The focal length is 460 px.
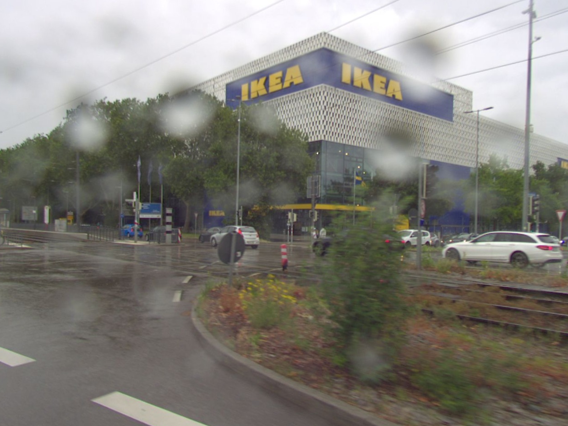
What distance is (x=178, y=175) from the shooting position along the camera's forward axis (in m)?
60.3

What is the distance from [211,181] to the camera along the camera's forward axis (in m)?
55.8

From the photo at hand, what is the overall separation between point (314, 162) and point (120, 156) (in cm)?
2838

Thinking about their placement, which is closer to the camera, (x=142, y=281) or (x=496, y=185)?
(x=142, y=281)

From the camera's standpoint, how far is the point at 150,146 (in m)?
66.5

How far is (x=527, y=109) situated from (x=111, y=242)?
30.1m

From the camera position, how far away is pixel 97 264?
16.6 meters

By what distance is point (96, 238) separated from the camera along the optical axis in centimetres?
3711

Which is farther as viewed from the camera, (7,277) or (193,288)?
(7,277)

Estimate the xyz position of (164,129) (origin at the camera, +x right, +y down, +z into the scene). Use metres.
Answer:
(-17.38, -11.81, 65.94)

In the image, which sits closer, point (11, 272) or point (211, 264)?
point (11, 272)

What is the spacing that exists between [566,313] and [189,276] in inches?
354

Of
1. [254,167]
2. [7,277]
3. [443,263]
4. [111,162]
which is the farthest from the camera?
[111,162]

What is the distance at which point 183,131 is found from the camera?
6307cm

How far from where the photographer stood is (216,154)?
5701 centimetres

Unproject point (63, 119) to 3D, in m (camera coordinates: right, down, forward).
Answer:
(-33.52, -13.86, 68.39)

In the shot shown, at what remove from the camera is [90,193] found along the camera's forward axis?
77.2 m

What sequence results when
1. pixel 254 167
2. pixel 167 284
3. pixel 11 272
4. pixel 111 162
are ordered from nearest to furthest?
pixel 167 284 → pixel 11 272 → pixel 254 167 → pixel 111 162

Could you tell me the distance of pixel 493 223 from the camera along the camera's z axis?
261ft

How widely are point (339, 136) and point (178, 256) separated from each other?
49043mm

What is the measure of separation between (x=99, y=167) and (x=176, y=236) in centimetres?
3593

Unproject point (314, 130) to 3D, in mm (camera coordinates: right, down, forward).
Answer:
(4825, -13044, 74564)

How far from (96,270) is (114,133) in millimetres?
55981
